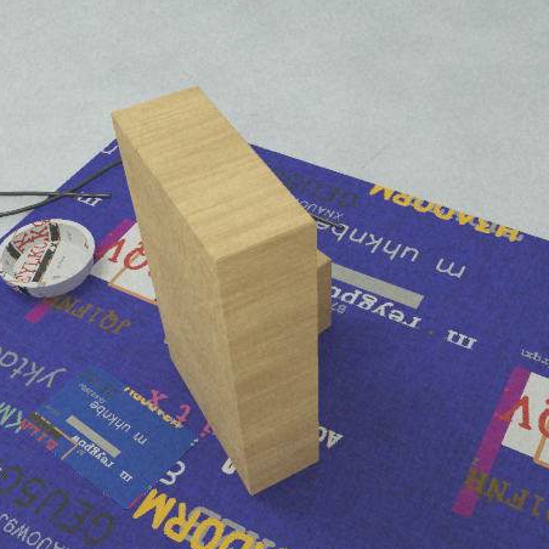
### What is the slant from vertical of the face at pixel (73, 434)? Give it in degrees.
90

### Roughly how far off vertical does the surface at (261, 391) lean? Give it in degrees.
0

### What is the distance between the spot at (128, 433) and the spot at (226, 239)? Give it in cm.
18.6

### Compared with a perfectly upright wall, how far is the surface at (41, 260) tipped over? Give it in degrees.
90

